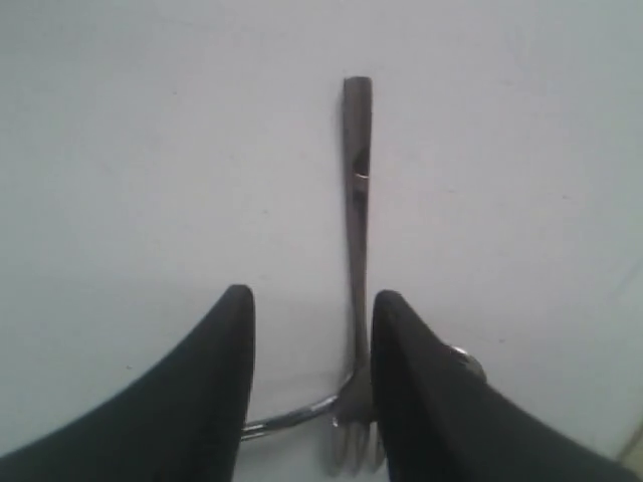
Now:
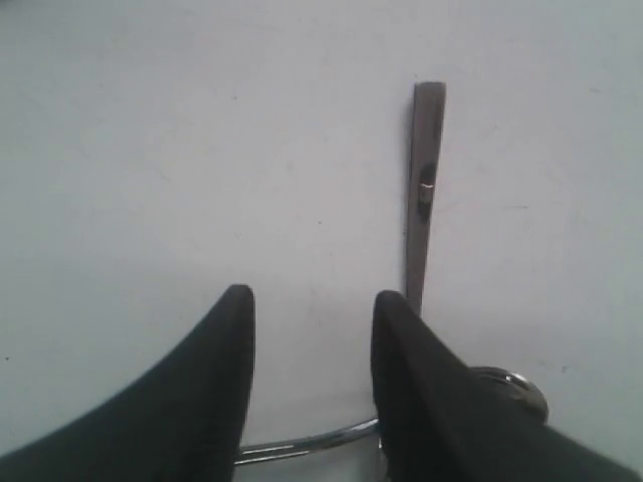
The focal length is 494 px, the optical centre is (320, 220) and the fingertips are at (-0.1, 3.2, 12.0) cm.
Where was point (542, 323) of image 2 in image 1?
[475, 302]
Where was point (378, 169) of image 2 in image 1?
[316, 161]
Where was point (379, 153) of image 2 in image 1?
[315, 145]
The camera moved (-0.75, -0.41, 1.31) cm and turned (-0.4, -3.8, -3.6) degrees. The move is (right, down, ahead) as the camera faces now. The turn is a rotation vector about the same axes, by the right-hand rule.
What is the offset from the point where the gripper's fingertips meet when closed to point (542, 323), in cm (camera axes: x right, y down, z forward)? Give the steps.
Match in image 1: (475, 302)
Lens distortion: small
Without the rotation = (475, 302) rotated by (0.4, 3.8, 3.6) degrees = (506, 311)
Disparity in x = 506 − 542 = -36 px
Pixels from centre = 506 − 320 = 186 px
Depth = (focal length × move right − pixels from centre × move ahead) ÷ disparity = (494 × (-0.75) − 186 × 1.31) ÷ (-36) = (-370.5 − 243.66) ÷ (-36) = -614.16 ÷ (-36) = 17.1 cm
Right of the camera = (x − centre x) × depth ÷ focal length = (542 − 320) × 17.1 ÷ 494 = 7.7 cm
Down from the camera = (y − centre y) × depth ÷ focal length = (323 − 220) × 17.1 ÷ 494 = 3.6 cm
Offset = (right, down, depth) − fingertips = (7.7, 3.6, 17.1) − (-0.1, 3.2, 12.0) = (7.8, 0.4, 5.1) cm
Between the fingers? no
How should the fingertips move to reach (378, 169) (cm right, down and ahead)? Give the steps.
Match in image 1: (316, 161)
Lens distortion: small
Without the rotation = (316, 161) rotated by (0.4, 3.8, 3.6) degrees = (353, 158)
Disparity in x = 353 − 378 = -25 px
Pixels from centre = 353 − 320 = 33 px
Depth = (focal length × move right − pixels from centre × move ahead) ÷ disparity = (494 × (-0.75) − 33 × 1.31) ÷ (-25) = (-370.5 − 43.23) ÷ (-25) = -413.73 ÷ (-25) = 16.5 cm
Right of the camera = (x − centre x) × depth ÷ focal length = (378 − 320) × 16.5 ÷ 494 = 1.9 cm
Down from the camera = (y − centre y) × depth ÷ focal length = (169 − 220) × 16.5 ÷ 494 = -1.7 cm
Offset = (right, down, depth) − fingertips = (1.9, -1.7, 16.5) − (-0.1, 3.2, 12.0) = (2.0, -4.9, 4.5) cm
Between the fingers? no
